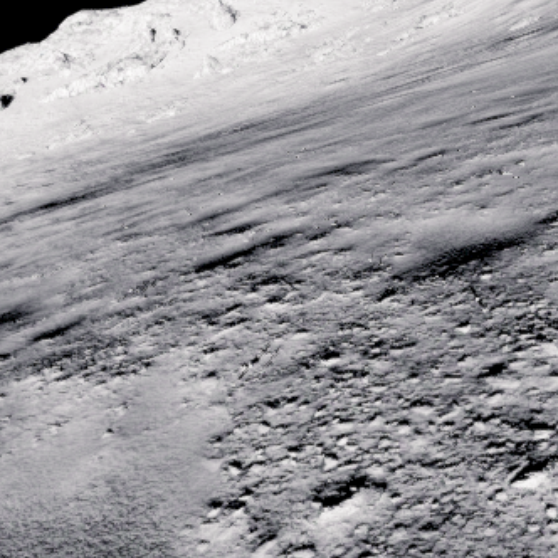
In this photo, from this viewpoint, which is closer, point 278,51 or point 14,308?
point 14,308

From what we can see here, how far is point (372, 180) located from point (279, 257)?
2.00 meters

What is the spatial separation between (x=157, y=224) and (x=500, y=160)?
4.59m

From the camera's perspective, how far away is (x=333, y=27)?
143ft

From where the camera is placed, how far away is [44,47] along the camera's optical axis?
64046 millimetres

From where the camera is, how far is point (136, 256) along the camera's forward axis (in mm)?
6009

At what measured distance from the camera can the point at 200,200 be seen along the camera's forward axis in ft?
26.9

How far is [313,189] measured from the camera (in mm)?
6259

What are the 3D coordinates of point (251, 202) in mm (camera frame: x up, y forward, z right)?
(1000, 6728, -330)

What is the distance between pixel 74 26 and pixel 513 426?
76.8m

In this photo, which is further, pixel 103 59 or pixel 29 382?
pixel 103 59

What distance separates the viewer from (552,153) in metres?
4.42

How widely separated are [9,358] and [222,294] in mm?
1595

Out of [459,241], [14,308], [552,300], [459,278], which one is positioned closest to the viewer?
[552,300]

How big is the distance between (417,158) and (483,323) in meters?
3.92

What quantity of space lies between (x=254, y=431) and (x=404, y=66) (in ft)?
90.7

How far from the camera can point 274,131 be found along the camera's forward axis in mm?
17758

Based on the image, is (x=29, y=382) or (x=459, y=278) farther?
(x=29, y=382)

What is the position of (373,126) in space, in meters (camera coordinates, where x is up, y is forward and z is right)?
(3.11, 10.40, 1.94)

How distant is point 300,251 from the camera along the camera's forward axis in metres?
4.16

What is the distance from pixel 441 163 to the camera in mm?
5349

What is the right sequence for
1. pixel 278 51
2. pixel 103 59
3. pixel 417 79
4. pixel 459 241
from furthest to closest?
pixel 103 59 → pixel 278 51 → pixel 417 79 → pixel 459 241

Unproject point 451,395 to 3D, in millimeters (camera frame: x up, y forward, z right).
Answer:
(-416, 2065, 649)
